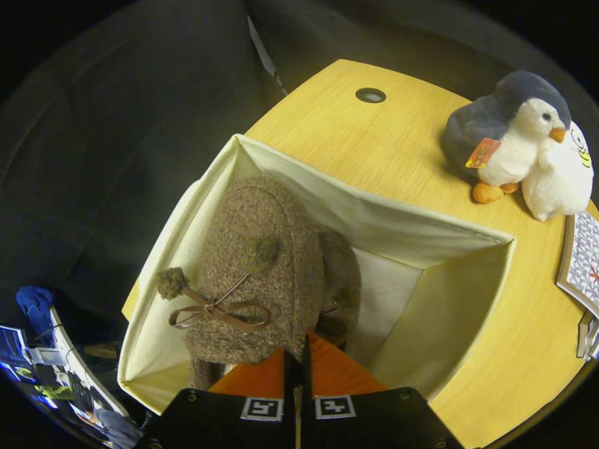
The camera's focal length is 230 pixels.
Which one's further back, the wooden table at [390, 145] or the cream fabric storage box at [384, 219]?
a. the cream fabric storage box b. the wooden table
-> b
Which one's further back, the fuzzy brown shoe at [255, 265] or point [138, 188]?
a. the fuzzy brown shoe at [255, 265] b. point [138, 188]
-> b
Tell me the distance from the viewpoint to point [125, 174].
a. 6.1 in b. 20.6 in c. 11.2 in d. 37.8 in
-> b
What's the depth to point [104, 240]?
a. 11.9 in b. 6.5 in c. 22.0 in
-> c
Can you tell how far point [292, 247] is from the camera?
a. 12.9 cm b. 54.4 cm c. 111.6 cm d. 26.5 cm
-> a
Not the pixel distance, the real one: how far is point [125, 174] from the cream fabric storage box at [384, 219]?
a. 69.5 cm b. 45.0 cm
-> a
